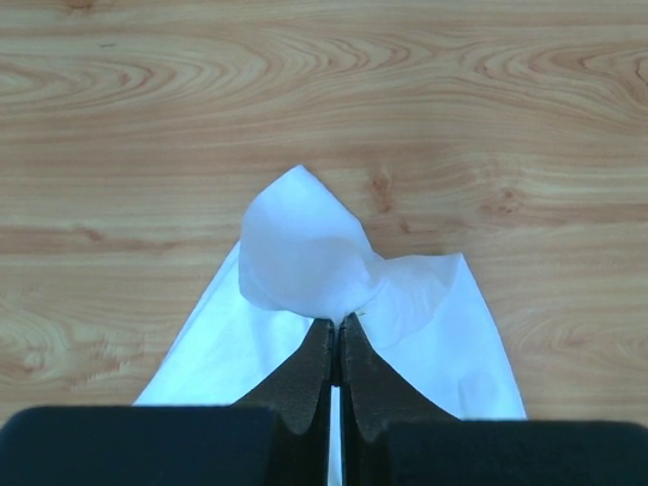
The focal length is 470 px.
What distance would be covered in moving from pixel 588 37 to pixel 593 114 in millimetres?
55

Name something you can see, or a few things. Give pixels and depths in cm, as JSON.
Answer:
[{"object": "off-white t-shirt", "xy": [310, 253], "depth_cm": 31.4}]

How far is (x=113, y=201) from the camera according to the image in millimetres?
342

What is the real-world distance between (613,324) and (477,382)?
0.111 metres

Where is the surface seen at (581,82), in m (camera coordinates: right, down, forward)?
(0.185, -0.116, 0.332)

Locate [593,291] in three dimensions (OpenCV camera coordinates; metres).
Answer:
(0.194, 0.035, 0.328)

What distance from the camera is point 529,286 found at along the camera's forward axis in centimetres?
33.0

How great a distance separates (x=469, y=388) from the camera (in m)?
0.316

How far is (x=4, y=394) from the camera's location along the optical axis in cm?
34.1

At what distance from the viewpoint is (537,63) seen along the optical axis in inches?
13.15

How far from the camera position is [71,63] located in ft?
1.135

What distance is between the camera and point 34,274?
1.125 feet

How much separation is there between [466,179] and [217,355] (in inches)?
8.56

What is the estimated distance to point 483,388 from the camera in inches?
12.41

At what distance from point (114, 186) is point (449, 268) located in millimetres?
246

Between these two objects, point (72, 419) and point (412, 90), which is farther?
point (412, 90)

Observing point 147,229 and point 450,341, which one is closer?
point 450,341

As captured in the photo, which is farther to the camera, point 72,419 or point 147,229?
point 147,229
